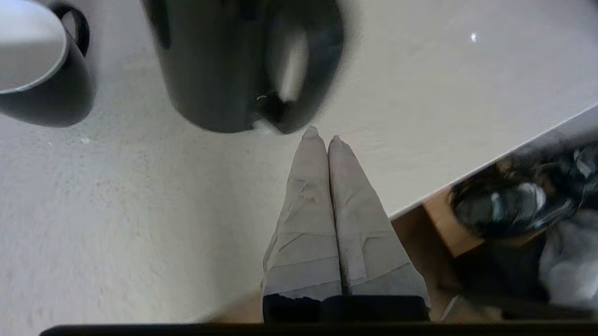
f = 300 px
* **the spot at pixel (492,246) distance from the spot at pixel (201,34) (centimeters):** 112.9
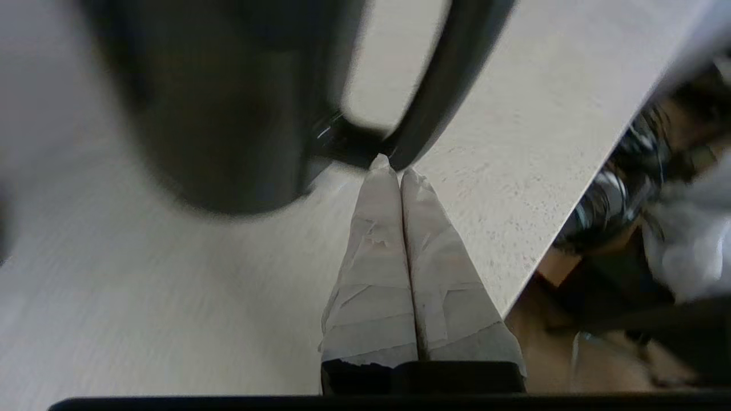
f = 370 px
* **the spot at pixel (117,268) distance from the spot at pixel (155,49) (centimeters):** 12.8
